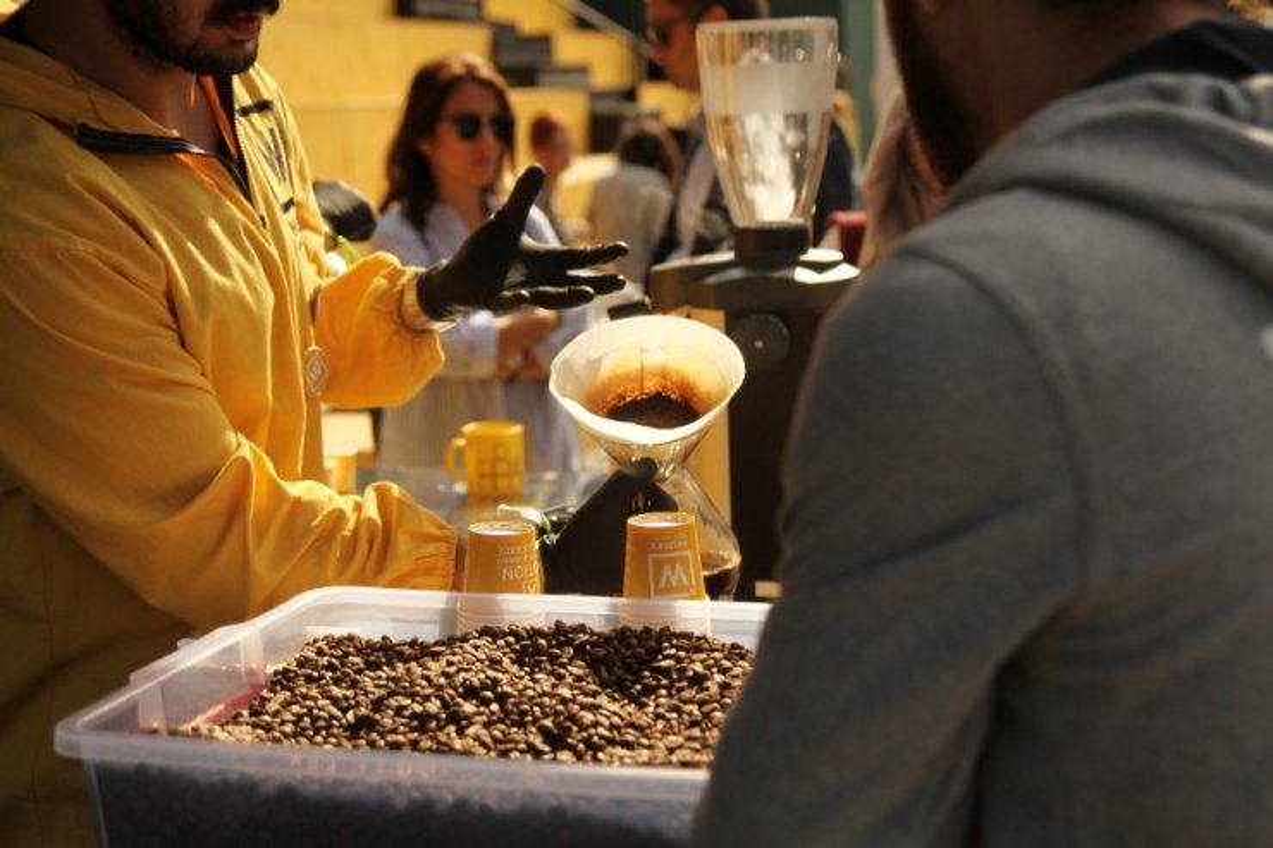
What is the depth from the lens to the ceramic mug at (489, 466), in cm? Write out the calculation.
Edges: (485, 421), (485, 502)
True size parallel to the image plane ≈ 14.6 cm
Apparent size = 502 − 421 = 81 px
Focal length ≈ 1480 px
Distance = focal length × true size / apparent size = 1480 × 14.6 / 81 = 266.8 cm
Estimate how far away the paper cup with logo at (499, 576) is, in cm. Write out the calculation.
Edges: (499, 519), (499, 627)
True size parallel to the image plane ≈ 10.6 cm
Apparent size = 627 − 519 = 108 px
Distance = focal length × true size / apparent size = 1480 × 10.6 / 108 = 145.3 cm
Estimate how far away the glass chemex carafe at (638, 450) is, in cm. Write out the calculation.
Edges: (618, 319), (618, 594)
True size parallel to the image plane ≈ 30.9 cm
Apparent size = 594 − 319 = 275 px
Distance = focal length × true size / apparent size = 1480 × 30.9 / 275 = 166.3 cm
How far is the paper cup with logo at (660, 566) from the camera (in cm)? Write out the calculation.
Edges: (673, 512), (673, 630)
True size parallel to the image plane ≈ 11.4 cm
Apparent size = 630 − 512 = 118 px
Distance = focal length × true size / apparent size = 1480 × 11.4 / 118 = 143.0 cm
